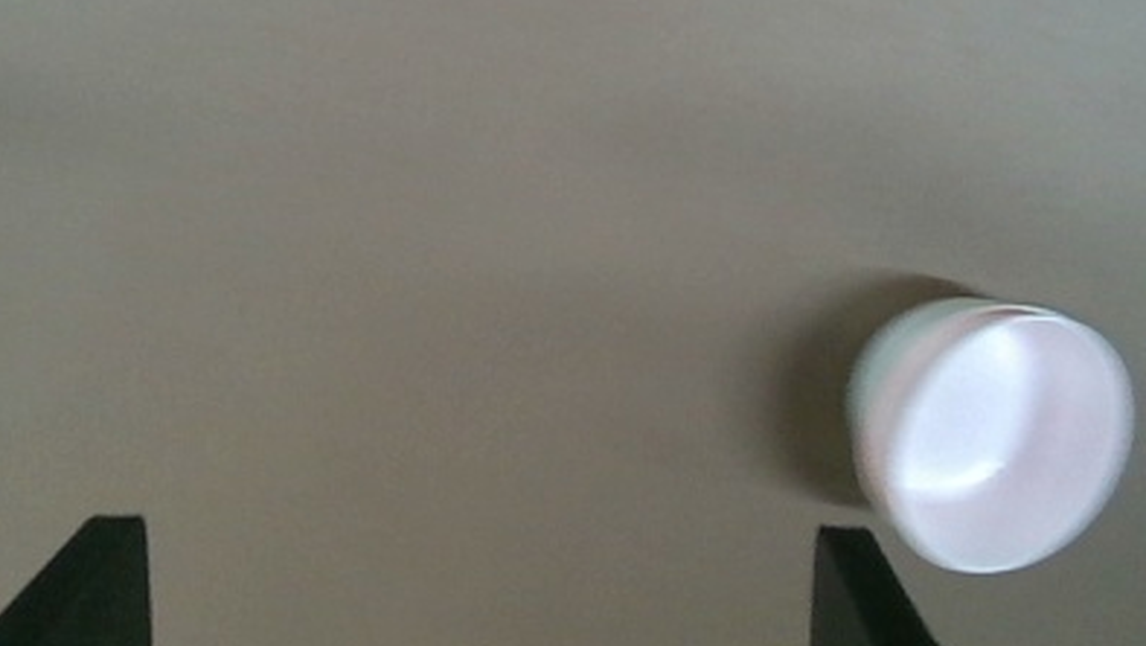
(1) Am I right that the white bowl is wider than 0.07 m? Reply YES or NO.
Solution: YES
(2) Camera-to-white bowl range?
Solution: 0.488 m
